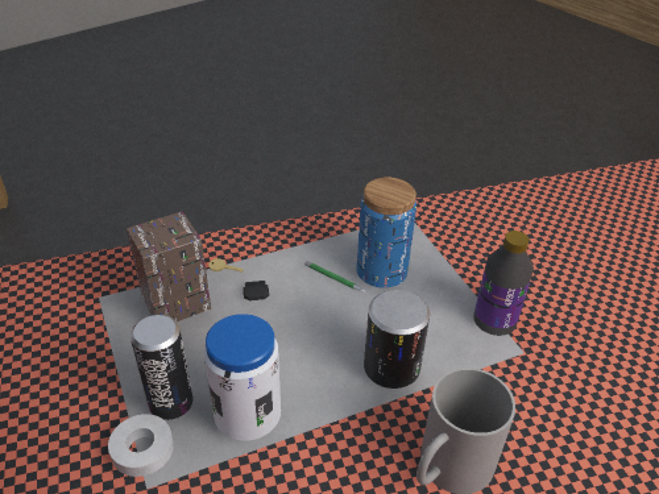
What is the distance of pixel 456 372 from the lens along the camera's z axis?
71.6cm

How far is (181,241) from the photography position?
2.779ft

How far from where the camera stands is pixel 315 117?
2.93 metres

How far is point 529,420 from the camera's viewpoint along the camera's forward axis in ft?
2.63

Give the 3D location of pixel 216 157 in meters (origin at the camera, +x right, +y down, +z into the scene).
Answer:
(-0.451, -0.359, 2.671)

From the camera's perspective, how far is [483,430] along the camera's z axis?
0.77 m

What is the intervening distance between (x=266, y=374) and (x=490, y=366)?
1.054 feet

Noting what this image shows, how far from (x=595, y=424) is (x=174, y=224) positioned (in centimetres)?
58.7

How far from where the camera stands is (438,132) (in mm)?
2859

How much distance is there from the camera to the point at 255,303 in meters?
0.95

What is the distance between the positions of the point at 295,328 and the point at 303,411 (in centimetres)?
13.7

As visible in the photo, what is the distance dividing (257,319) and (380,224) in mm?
245

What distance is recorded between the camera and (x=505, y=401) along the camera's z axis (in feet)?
2.31

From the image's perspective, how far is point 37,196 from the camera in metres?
2.44

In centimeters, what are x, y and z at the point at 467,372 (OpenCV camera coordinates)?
(15.0, 13.7, 71.9)

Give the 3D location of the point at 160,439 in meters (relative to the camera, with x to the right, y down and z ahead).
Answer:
(-0.192, 0.219, 0.753)
